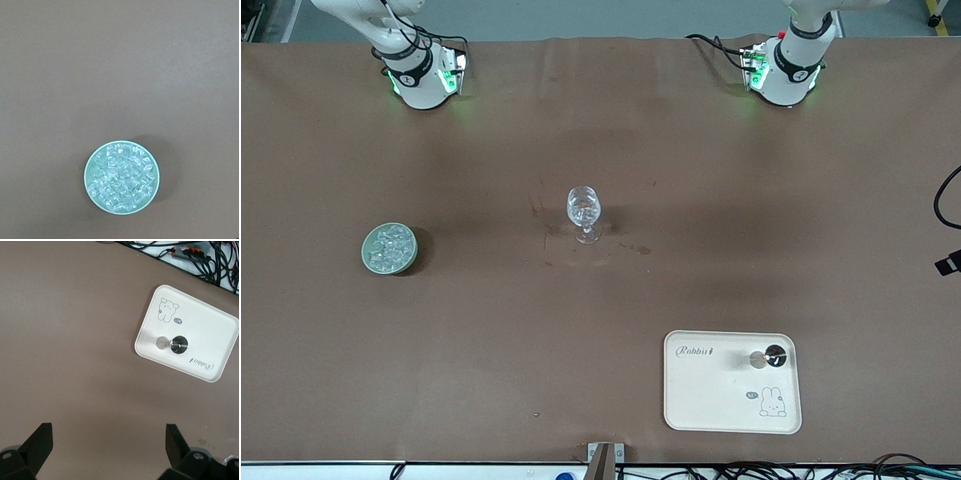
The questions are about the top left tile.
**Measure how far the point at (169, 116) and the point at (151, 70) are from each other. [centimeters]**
9.2 centimetres

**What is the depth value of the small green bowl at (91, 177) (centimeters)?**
59.5 centimetres

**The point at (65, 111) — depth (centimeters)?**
63.7 centimetres

